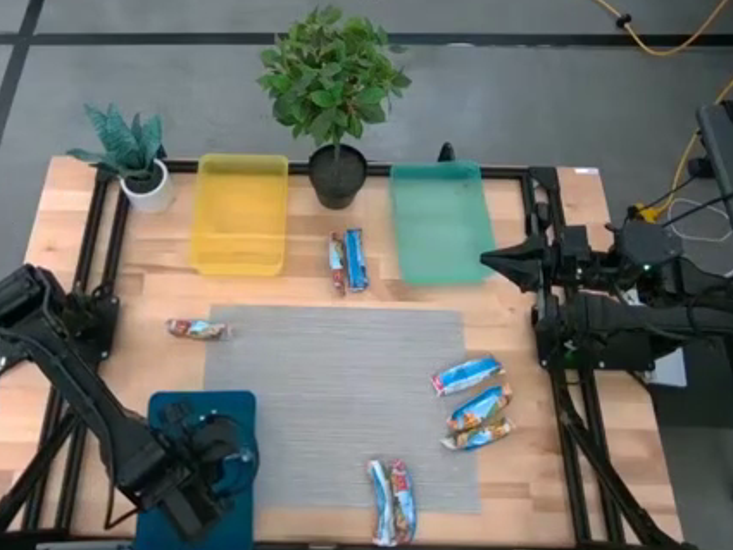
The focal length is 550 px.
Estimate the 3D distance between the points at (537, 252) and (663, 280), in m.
0.17
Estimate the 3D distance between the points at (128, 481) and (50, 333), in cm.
19.1
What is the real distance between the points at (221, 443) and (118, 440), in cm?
17.1
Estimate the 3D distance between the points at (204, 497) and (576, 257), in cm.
55.9
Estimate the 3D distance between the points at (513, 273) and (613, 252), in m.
0.13
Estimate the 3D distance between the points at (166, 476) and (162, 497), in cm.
2.4
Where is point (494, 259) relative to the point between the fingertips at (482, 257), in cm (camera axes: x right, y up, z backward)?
1.4, -0.2, 1.0
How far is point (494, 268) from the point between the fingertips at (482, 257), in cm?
2.2
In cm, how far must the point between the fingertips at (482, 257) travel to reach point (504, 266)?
3.3
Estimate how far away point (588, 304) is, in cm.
91.6
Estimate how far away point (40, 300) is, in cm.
67.7
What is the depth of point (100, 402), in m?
0.64
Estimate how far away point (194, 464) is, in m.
0.74
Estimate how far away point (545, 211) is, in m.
0.78
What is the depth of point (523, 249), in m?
0.77
